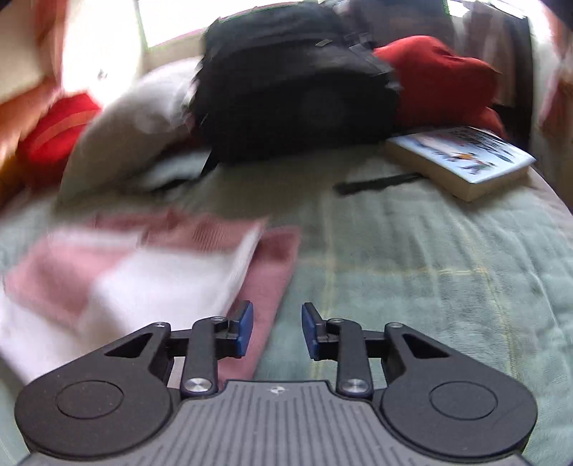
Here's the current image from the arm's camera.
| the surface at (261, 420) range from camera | 5cm |
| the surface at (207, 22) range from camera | 162cm |
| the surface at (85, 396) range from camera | 4cm |
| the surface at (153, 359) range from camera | 7cm |
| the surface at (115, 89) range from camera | 159cm |
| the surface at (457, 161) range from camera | 31cm |
